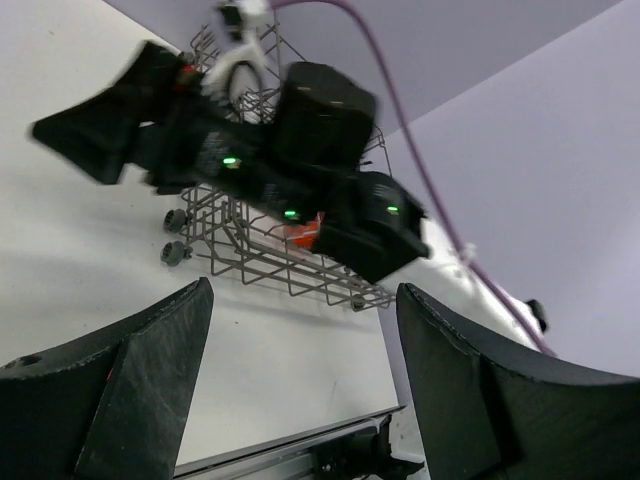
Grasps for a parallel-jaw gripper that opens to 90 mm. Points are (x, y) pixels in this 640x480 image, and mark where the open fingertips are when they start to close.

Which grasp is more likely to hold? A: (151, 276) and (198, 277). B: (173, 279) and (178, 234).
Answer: B

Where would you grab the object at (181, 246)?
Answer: [[161, 238], [183, 271]]

